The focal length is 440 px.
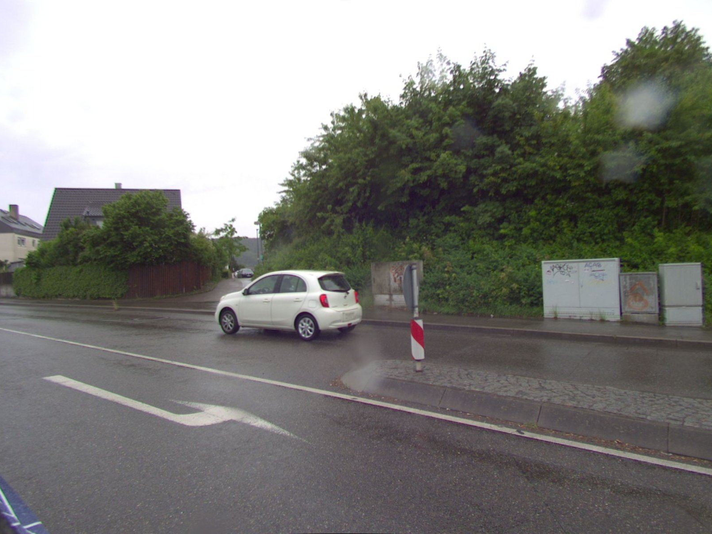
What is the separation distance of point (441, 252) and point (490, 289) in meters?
2.77

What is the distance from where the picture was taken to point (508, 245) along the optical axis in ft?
48.2

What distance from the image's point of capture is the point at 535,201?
15554 millimetres

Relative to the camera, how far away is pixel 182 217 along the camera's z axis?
907 inches

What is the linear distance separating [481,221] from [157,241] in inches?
627

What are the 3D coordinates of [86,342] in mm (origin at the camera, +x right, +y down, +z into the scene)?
(-6098, 1673, 9944)

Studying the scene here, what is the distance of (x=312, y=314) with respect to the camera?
939 centimetres

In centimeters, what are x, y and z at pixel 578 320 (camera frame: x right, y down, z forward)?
(581, 136, 1170)

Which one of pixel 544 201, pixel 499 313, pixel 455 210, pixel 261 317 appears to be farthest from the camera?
pixel 455 210

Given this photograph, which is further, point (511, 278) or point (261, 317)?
point (511, 278)

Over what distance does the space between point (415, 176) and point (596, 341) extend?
868 cm

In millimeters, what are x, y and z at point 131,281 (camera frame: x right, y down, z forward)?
(-11494, 698, 22572)

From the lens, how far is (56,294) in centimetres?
2526

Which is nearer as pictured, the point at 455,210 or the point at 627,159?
the point at 627,159

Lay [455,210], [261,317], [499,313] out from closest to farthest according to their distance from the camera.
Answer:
[261,317] < [499,313] < [455,210]

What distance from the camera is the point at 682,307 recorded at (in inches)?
416

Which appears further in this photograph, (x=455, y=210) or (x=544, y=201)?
(x=455, y=210)

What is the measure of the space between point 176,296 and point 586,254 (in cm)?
1891

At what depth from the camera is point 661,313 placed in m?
10.8

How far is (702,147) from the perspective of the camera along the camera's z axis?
12.8m

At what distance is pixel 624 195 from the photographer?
13.7 m

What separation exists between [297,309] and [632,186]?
11.1 m

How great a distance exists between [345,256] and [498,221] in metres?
6.05
